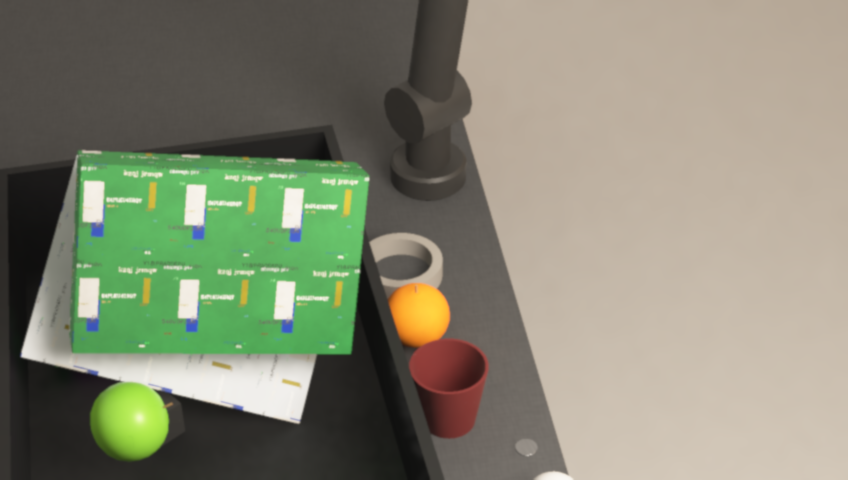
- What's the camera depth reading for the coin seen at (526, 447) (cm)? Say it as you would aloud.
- one hundred fifty-one centimetres
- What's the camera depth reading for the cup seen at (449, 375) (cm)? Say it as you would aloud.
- one hundred fifty-five centimetres
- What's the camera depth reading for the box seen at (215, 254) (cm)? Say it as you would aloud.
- one hundred forty-two centimetres
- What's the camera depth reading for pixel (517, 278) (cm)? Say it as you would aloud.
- two hundred seventy-nine centimetres
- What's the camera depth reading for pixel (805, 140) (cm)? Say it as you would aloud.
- three hundred fourteen centimetres
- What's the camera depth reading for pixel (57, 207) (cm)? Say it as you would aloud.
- one hundred seventy-three centimetres
